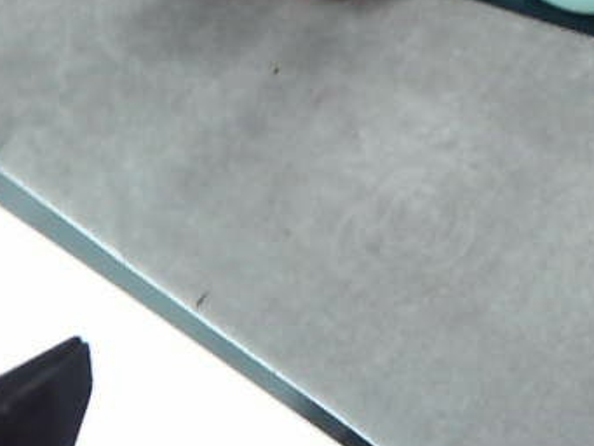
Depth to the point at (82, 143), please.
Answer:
54.9 cm
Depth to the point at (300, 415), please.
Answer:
40.5 cm
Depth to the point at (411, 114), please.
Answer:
45.3 cm
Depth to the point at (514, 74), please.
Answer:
43.7 cm
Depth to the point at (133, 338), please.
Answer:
46.6 cm
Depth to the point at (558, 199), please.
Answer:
39.3 cm
